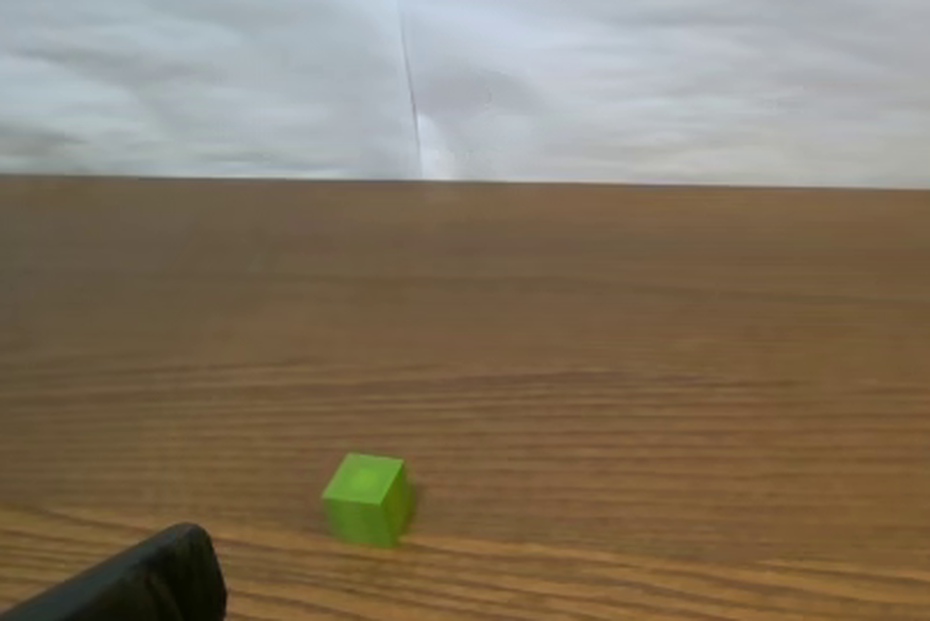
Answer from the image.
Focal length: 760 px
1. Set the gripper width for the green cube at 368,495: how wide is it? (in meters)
The true width of the green cube at 368,495 is 0.039 meters.
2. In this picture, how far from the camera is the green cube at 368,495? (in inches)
From the viewpoint of this photo, the green cube at 368,495 is 12.4 inches away.
